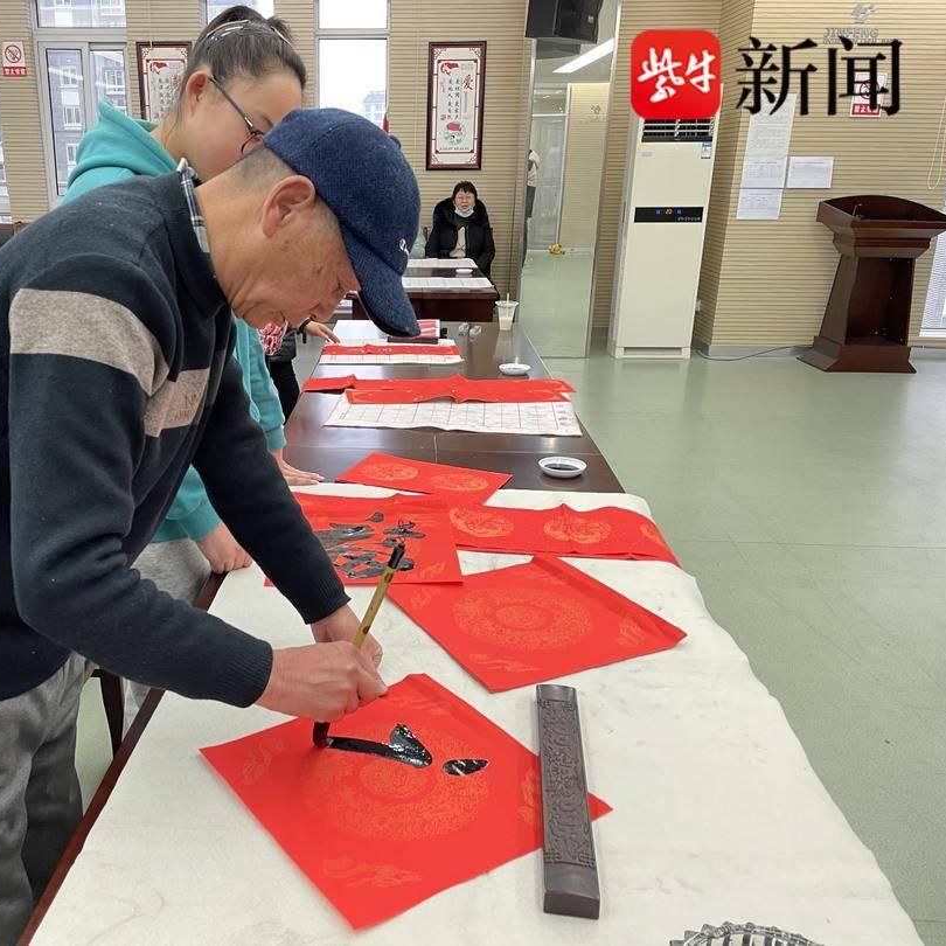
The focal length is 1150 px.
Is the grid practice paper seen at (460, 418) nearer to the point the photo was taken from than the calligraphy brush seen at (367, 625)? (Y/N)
N
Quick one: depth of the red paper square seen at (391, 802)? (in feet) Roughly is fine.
about 4 feet
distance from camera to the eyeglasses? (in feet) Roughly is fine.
about 5 feet
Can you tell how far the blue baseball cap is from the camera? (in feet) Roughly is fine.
about 4 feet
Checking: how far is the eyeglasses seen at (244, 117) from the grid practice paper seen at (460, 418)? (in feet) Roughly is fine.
about 4 feet
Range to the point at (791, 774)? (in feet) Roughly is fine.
about 4 feet
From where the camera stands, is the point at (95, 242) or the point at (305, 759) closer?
the point at (95, 242)
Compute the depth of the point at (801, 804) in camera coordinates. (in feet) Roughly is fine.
about 4 feet
